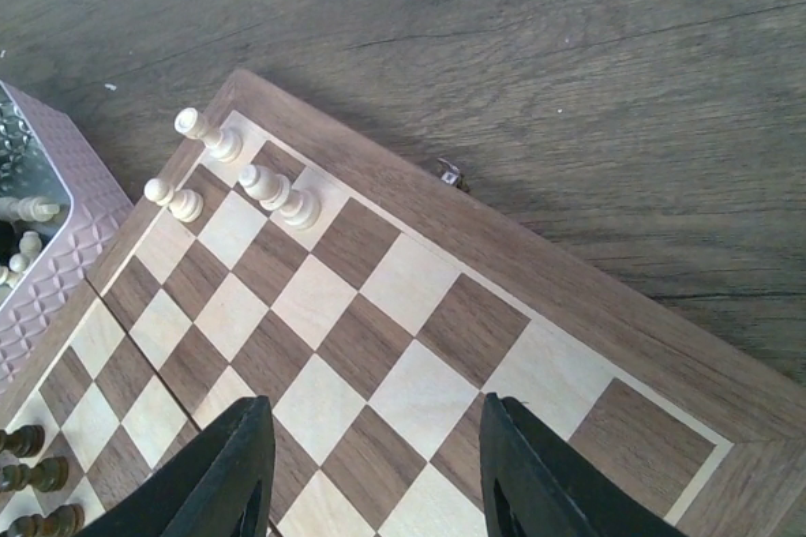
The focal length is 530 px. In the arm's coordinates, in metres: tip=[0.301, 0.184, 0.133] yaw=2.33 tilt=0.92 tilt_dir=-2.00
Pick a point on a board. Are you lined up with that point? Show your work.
Board: pixel (377, 320)
Spot straight below the gripper: (501, 442)
Offset right in the picture ≈ -0.044 m
Offset up in the picture ≈ 0.045 m
Picture right, in the arm's axes = (cos(yaw), sin(yaw)) = (cos(2.33), sin(2.33)) = (-0.688, 0.725)
Picture up, in the arm's axes = (-sin(yaw), cos(yaw)) = (-0.725, -0.688)
Move = offset right × picture right + offset up × picture up = -0.044 × (-0.688, 0.725) + 0.045 × (-0.725, -0.688) = (-0.002, -0.063) m
Goal = tip + move = (0.301, 0.184) + (-0.002, -0.063) = (0.299, 0.121) m
Length of the move = √((-0.002)² + (-0.063)²) = 0.063 m
Lined up (within 0.02 m)? 0.063 ≥ 0.02, so no
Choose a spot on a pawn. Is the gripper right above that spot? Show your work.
Pawn: pixel (183, 203)
Spot straight below the gripper: (501, 442)
Offset right in the picture ≈ -0.142 m
Offset up in the picture ≈ 0.109 m
Picture right, in the arm's axes = (cos(yaw), sin(yaw)) = (cos(2.33), sin(2.33)) = (-0.688, 0.725)
Picture up, in the arm's axes = (-sin(yaw), cos(yaw)) = (-0.725, -0.688)
Move = offset right × picture right + offset up × picture up = -0.142 × (-0.688, 0.725) + 0.109 × (-0.725, -0.688) = (0.019, -0.178) m
Goal = tip + move = (0.301, 0.184) + (0.019, -0.178) = (0.320, 0.006) m
Length of the move = √(0.019² + (-0.178)²) = 0.179 m
Lined up (within 0.02 m)? 0.179 ≥ 0.02, so no
